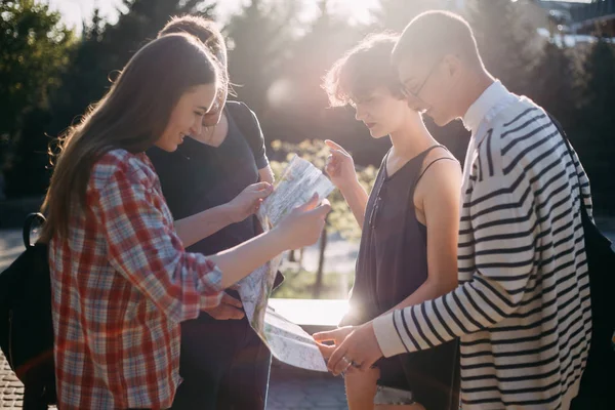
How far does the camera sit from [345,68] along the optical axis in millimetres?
2242

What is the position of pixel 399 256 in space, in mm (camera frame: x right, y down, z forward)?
(301, 170, 2078)

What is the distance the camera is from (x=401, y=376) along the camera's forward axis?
7.09 ft

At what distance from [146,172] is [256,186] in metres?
0.72

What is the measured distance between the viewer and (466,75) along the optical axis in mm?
1861

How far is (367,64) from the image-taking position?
2195 mm

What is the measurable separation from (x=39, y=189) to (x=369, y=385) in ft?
72.7

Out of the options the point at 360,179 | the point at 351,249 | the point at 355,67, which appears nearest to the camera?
the point at 355,67

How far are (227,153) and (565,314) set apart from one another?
1.34m

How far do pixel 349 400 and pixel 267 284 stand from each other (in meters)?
0.62

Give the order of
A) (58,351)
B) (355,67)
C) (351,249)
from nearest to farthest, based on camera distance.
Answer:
(58,351) → (355,67) → (351,249)

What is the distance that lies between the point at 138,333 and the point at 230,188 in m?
0.90

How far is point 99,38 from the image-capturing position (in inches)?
1008

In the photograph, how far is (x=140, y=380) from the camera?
1625 mm

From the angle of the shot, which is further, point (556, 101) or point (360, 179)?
point (556, 101)

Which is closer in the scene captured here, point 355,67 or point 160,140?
point 160,140

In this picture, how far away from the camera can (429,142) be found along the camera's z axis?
2.19 m

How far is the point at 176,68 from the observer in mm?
1658

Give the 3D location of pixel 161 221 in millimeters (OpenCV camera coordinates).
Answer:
(-345, 40, 1499)

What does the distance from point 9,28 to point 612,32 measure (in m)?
30.8

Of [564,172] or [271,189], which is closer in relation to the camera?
[564,172]

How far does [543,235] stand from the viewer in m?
1.62

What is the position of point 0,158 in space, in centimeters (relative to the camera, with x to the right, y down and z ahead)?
(-1024, -156, 2116)
